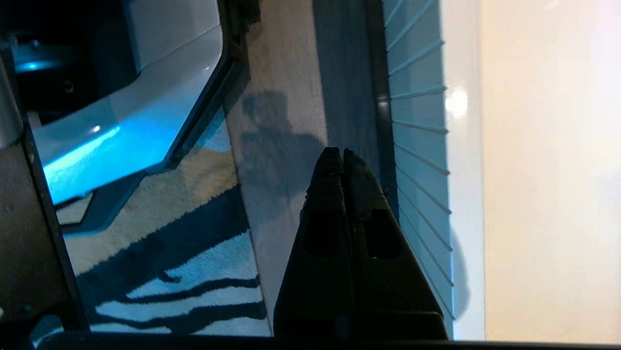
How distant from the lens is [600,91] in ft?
0.795

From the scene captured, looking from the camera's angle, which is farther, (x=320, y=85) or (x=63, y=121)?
(x=320, y=85)

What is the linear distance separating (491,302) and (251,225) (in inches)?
16.67

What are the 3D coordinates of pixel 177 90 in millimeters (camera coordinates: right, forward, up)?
(-134, 310, 85)

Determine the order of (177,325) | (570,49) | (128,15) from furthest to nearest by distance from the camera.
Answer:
(177,325), (128,15), (570,49)

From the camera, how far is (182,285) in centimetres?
62.8

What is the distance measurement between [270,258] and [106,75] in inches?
16.46

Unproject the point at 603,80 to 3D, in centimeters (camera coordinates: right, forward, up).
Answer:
(22.8, 24.1, 7.4)

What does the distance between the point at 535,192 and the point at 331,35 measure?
391 millimetres

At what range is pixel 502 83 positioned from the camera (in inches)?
9.83

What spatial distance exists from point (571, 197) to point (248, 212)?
0.479 m

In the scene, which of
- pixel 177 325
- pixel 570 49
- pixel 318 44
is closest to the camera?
pixel 570 49

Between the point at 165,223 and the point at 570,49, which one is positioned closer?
the point at 570,49

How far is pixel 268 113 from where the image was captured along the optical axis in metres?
0.556

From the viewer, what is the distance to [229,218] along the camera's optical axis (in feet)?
1.966

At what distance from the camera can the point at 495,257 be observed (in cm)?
27.8

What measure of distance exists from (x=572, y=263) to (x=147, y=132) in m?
0.424

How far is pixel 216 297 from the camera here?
0.632 m

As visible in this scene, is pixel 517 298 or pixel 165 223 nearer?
pixel 517 298

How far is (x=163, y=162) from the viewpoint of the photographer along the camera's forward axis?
1.141 feet

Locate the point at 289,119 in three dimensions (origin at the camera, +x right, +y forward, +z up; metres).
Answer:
(-0.039, 0.556, 0.101)

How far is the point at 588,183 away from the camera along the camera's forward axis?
257mm

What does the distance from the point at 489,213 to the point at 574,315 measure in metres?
0.127
